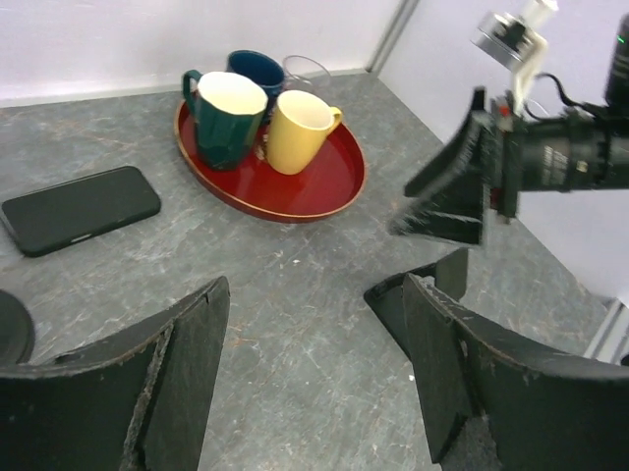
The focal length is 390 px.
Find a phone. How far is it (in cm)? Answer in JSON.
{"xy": [83, 210], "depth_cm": 42.3}
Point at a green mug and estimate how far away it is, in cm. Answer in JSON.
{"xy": [227, 118], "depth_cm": 45.6}
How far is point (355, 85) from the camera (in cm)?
84.3
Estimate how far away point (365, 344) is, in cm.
47.2
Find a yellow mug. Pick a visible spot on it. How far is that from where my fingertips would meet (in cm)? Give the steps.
Where the fingertips would meet: pixel (315, 285), depth ≈ 14.9 cm
Yellow mug: pixel (294, 127), depth ≈ 50.7 cm
Ahead = object depth - fingertip depth = 50.7 - 14.9 = 35.8 cm
Right of the fingertips ≈ -3.2 cm
Down from the fingertips ≈ -16.3 cm
Distance = √(ahead² + right² + down²) = √(35.8² + (-3.2)² + (-16.3)²) = 39.5 cm
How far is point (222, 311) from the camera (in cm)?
13.9
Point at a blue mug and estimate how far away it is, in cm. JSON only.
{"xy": [257, 69], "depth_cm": 61.0}
